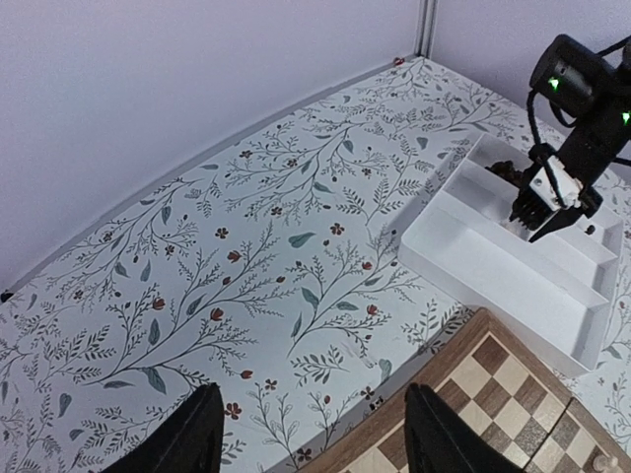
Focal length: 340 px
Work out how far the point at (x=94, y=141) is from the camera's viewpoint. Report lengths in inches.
14.9
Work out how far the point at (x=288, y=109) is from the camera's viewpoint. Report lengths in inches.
22.4
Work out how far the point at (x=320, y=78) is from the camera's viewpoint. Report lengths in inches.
23.3
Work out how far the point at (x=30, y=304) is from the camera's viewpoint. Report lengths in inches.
13.8
